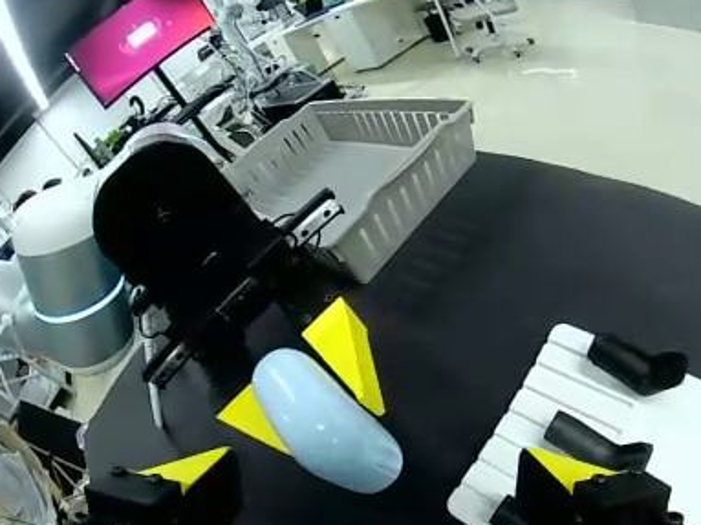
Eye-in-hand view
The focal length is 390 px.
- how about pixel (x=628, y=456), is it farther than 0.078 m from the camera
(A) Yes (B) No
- (A)
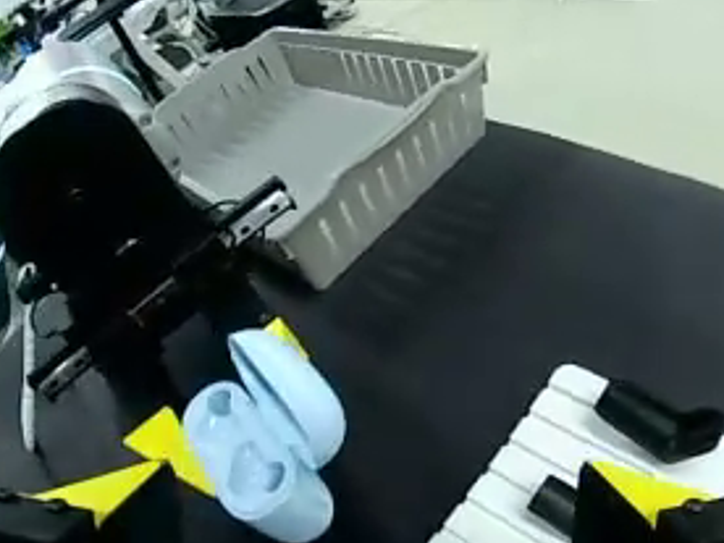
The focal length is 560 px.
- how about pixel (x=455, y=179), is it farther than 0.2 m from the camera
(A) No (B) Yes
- (B)
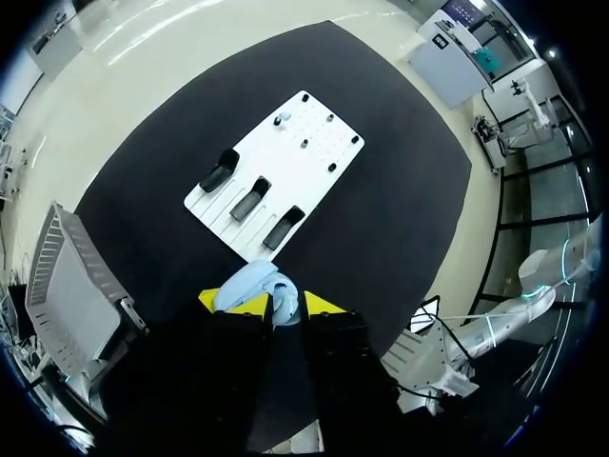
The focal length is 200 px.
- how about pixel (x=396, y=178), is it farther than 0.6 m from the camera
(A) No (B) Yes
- (A)
